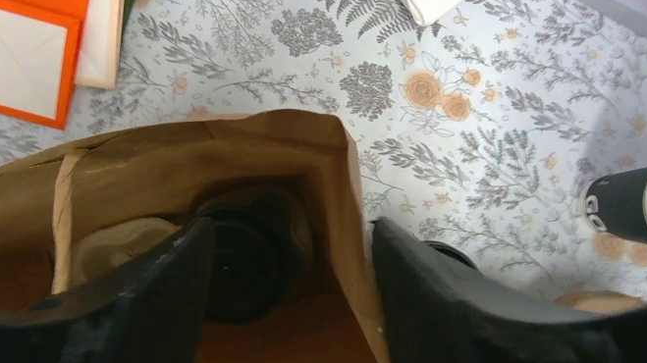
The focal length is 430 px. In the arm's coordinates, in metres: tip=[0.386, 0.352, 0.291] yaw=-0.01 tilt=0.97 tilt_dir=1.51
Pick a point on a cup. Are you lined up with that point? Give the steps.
Cup: at (642, 203)
Where the gripper would land if lowered straight down: (278, 220)
Offset right in the image ≈ 0.322 m
Offset up in the image ≈ 0.010 m
Image right, in the arm's axes = (cos(yaw), sin(yaw)) = (cos(-0.01), sin(-0.01)) = (1.000, -0.010)
Image up, in the arm's axes = (-sin(yaw), cos(yaw)) = (0.010, 1.000)
Move = offset right × image right + offset up × image up = 0.322 × (1.000, -0.010) + 0.010 × (0.010, 1.000) = (0.322, 0.007) m
Target = tip + move = (0.386, 0.352) + (0.322, 0.007) = (0.708, 0.359) m
Distance to move = √(0.322² + 0.007²) = 0.322 m
Lined up (within 0.02 m)? 0.322 ≥ 0.02, so no
